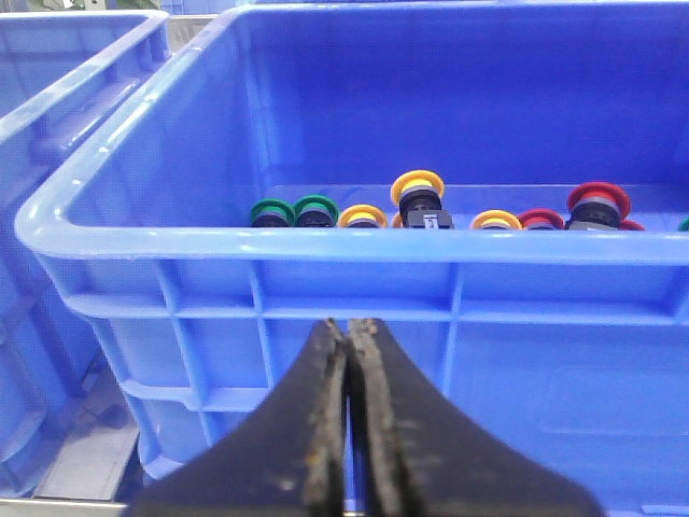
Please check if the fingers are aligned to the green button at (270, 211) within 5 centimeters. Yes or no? No
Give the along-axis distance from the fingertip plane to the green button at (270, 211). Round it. 29 centimeters
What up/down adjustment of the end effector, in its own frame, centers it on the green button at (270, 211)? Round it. Down 5 centimeters
